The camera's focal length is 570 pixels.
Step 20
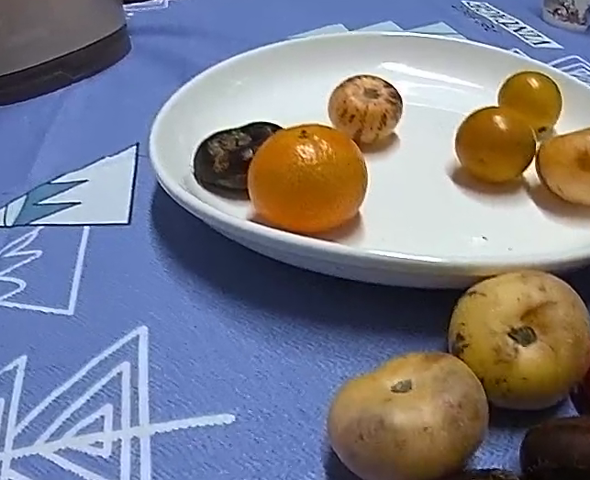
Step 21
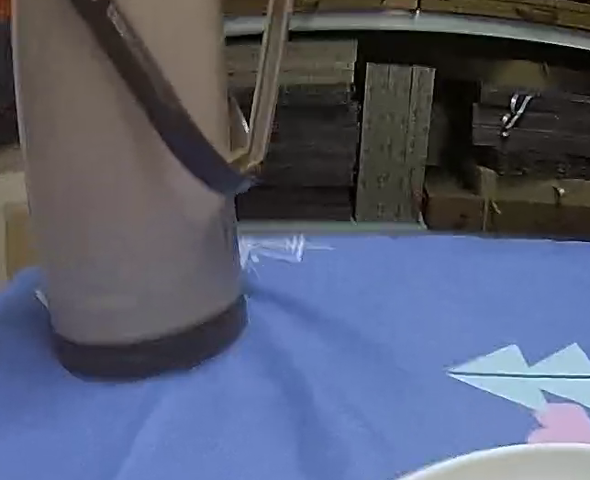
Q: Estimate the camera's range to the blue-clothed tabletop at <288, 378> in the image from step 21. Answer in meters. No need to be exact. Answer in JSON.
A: {"result_m": 0.36}
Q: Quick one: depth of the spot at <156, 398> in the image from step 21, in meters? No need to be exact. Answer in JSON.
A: {"result_m": 0.35}
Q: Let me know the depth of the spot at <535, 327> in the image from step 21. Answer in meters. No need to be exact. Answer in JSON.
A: {"result_m": 0.41}
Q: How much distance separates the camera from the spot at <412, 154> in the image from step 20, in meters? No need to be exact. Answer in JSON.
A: {"result_m": 0.29}
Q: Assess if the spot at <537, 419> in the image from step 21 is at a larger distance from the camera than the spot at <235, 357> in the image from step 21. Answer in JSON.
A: {"result": false}
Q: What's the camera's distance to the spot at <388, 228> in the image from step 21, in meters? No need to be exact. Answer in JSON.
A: {"result_m": 1.37}
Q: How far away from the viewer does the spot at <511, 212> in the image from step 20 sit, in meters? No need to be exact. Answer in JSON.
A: {"result_m": 0.25}
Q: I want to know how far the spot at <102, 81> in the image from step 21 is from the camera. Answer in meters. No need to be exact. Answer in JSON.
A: {"result_m": 0.32}
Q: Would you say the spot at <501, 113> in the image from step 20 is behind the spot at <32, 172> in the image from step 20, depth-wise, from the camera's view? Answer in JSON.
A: {"result": false}
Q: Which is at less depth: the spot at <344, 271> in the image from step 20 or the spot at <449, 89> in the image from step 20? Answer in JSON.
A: {"result": "spot at <344, 271> in the image from step 20"}
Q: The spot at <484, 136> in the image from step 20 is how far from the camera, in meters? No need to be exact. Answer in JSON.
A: {"result_m": 0.25}
